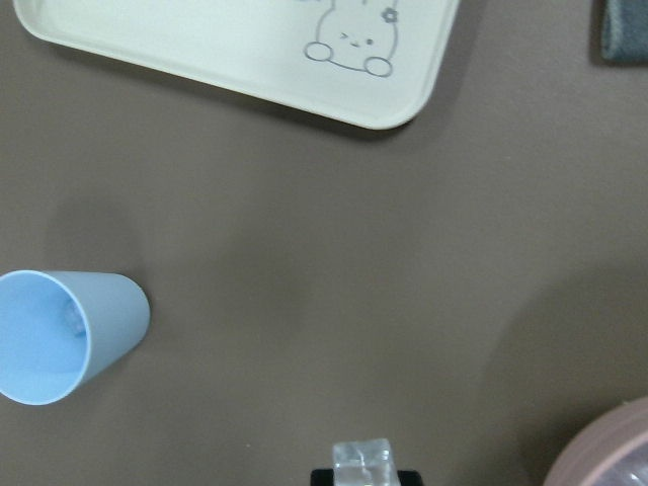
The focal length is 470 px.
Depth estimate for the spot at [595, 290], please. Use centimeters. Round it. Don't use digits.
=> twenty-nine centimetres
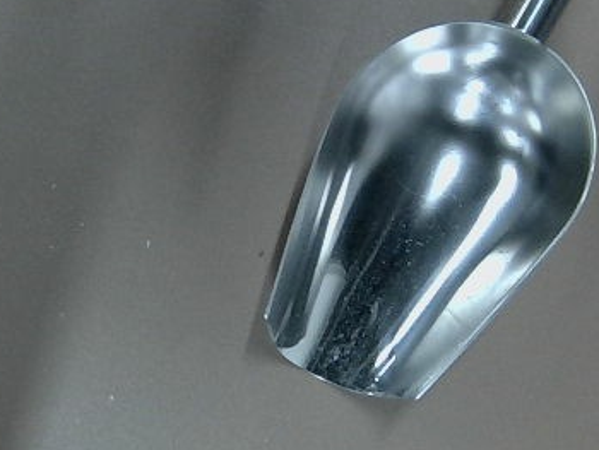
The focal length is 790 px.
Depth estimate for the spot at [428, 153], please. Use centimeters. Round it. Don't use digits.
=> thirty centimetres
